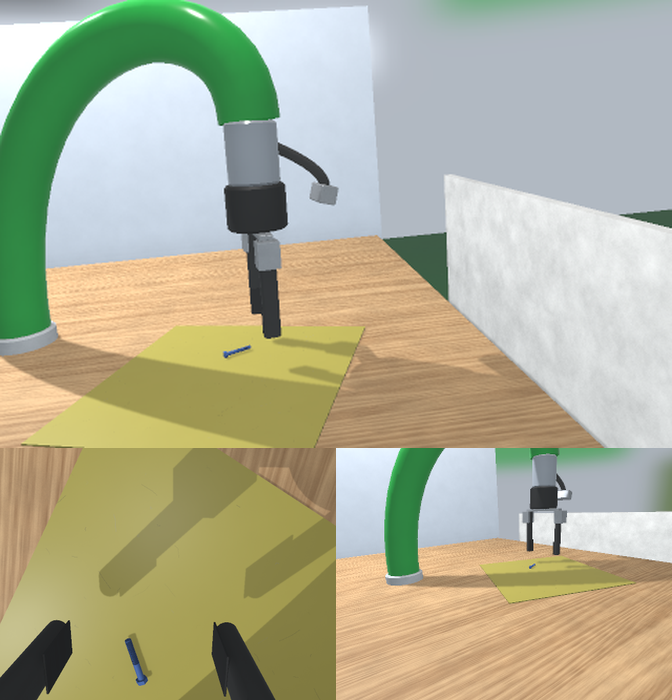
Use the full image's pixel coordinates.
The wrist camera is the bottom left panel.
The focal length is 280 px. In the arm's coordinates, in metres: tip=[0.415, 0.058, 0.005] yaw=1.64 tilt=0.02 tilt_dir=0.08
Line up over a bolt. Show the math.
Bolt: pixel (136, 663)
Going straight down, the gripper lands at: (145, 610)
Gap right in the image: about -0.007 m
Gap up in the image: about -0.040 m
Image right, in the arm's axes = (cos(yaw), sin(yaw)) = (cos(1.64), sin(1.64)) = (-0.069, 0.998)
Image up, in the arm's axes = (-sin(yaw), cos(yaw)) = (-0.998, -0.069)
Move = gap right * image right + gap up * image up = -0.007 * (-0.069, 0.998) + (-0.040) * (-0.998, -0.069) = (0.040, -0.004) m
New position = tip + move = (0.415, 0.058) + (0.040, -0.004) = (0.455, 0.054) m
Distance to move = sqrt(0.040^2 + (-0.004)^2) = 0.040 m
Lined up to begin with (within 0.02 m)? 0.040 >= 0.02, so no
